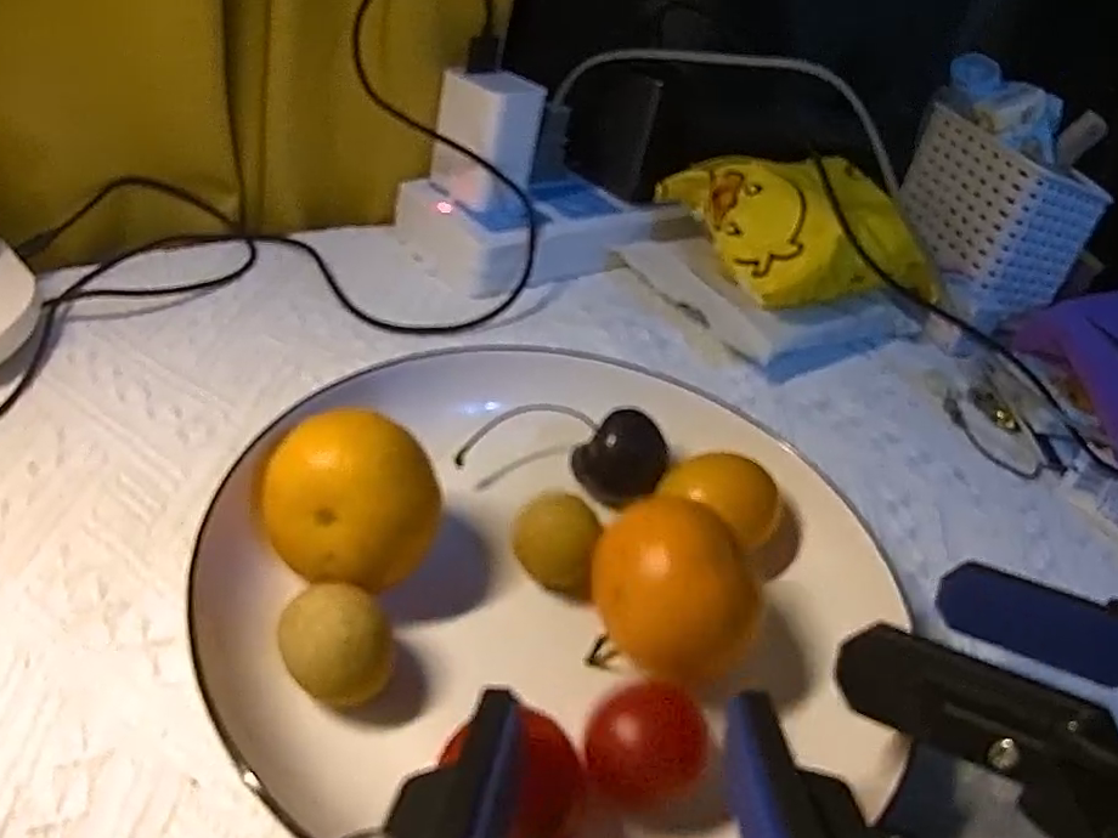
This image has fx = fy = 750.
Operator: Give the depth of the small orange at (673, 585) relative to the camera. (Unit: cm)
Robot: I'd say 15.5 cm.
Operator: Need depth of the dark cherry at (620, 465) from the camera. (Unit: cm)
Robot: Estimated at 20.9 cm.
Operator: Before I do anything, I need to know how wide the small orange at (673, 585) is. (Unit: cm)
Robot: Probably around 3.4 cm.
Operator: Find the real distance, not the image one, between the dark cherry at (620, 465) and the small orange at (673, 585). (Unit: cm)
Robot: About 6.3 cm, straight-line.
